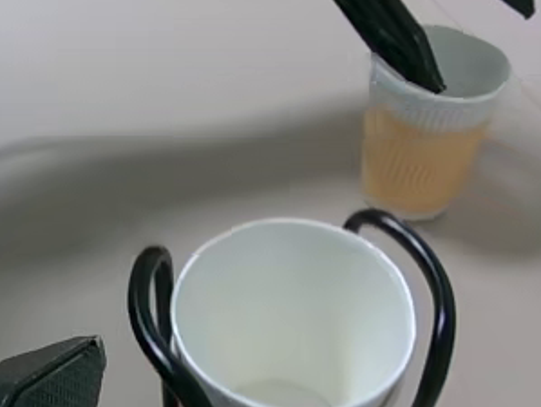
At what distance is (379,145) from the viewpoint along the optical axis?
366mm

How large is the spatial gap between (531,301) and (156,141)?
22.9 cm

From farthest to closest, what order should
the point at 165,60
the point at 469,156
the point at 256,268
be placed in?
the point at 165,60 > the point at 469,156 > the point at 256,268

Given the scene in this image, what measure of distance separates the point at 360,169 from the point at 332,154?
0.065 ft

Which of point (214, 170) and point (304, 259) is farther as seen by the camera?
point (214, 170)

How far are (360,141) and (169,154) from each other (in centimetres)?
11.6

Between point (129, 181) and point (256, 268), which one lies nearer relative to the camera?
point (256, 268)

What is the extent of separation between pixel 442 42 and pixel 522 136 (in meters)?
0.119

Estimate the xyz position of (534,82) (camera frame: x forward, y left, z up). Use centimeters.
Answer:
(50.1, -18.3, 8.3)

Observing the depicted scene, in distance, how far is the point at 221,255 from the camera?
0.216 meters

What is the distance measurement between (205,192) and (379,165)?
0.097 meters

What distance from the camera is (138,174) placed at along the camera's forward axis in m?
0.409

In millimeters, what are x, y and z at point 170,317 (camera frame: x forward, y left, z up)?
(193, 27, -31)

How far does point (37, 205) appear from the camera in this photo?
38.7 centimetres

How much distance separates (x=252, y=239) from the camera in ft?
0.726

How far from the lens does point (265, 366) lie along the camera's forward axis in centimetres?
24.7

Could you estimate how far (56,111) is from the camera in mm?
445

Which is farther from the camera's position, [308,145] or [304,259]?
[308,145]

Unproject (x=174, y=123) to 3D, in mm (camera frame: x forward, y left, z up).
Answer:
(444, 58, 48)

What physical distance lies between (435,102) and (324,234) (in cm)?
13.2

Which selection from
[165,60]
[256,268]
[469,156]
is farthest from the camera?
[165,60]

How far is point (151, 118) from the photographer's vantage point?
1.467ft

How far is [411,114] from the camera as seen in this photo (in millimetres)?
337
